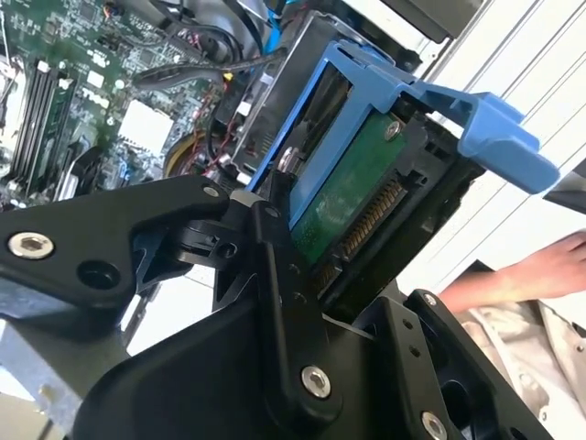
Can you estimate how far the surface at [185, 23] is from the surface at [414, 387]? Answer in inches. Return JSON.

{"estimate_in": 13.8}

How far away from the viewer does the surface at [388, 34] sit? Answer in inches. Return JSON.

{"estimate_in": 8.0}

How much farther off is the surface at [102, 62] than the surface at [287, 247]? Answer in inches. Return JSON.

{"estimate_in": 9.7}

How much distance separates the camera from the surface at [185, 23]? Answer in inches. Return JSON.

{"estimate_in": 12.9}

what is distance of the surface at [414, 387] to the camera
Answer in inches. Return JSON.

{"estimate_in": 3.0}

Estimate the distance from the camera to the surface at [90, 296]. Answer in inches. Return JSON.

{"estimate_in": 2.5}

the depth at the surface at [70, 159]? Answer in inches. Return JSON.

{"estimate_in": 15.4}

